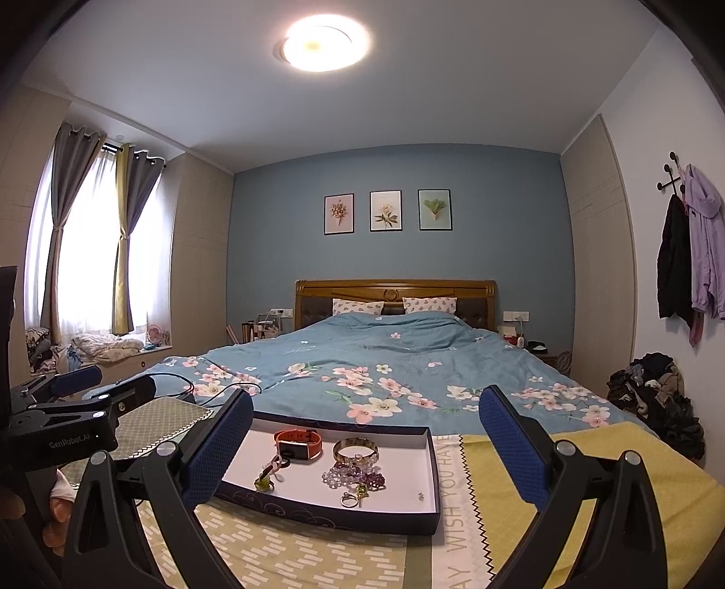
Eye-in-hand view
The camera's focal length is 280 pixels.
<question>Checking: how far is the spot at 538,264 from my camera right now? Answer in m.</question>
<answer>2.133</answer>
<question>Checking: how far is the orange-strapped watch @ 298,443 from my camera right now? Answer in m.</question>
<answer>0.328</answer>
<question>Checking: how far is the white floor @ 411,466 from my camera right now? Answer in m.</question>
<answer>0.316</answer>
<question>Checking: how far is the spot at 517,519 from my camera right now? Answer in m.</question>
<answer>0.188</answer>
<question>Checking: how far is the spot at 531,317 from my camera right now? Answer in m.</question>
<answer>2.178</answer>
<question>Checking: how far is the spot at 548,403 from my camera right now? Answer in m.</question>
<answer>0.652</answer>
